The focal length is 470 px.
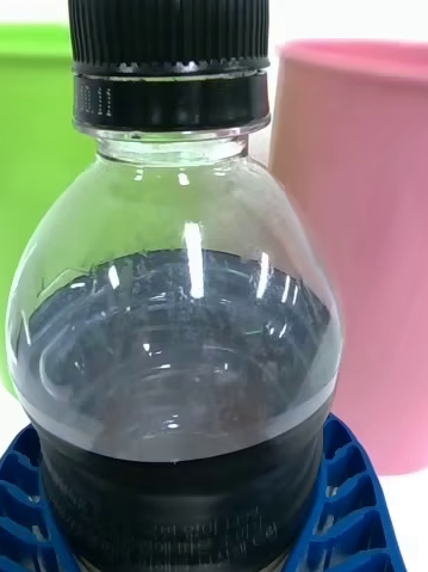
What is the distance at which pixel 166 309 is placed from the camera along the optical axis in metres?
0.08

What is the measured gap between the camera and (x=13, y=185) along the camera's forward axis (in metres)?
0.22

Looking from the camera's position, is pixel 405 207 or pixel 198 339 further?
pixel 405 207

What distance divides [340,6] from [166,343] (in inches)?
14.86

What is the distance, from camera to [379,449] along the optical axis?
0.912 ft

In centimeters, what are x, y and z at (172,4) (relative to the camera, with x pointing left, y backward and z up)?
(0.6, -6.8, 4.2)

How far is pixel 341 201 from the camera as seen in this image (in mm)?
211

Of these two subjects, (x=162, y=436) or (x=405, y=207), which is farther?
(x=405, y=207)

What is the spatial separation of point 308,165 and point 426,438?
173mm

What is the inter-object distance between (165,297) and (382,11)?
1.280 feet

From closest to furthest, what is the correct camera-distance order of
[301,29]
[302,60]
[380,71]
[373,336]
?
[380,71] < [302,60] < [373,336] < [301,29]

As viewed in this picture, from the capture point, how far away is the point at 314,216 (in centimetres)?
22.5

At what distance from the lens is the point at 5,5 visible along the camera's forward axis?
313 mm

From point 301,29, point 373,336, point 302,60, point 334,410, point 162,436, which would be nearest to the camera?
point 162,436

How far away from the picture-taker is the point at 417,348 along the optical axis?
0.771ft

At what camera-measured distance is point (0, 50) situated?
18.5 cm

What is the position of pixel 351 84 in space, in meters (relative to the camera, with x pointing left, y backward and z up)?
(-0.054, -0.185, 0.080)

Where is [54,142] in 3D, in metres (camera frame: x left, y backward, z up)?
(0.073, -0.208, 0.066)

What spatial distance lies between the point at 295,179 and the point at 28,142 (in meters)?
0.13

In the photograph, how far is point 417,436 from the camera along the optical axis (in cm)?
27.4

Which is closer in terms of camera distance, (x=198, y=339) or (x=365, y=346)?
(x=198, y=339)

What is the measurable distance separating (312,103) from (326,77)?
0.044 ft

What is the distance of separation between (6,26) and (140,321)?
30.2 centimetres
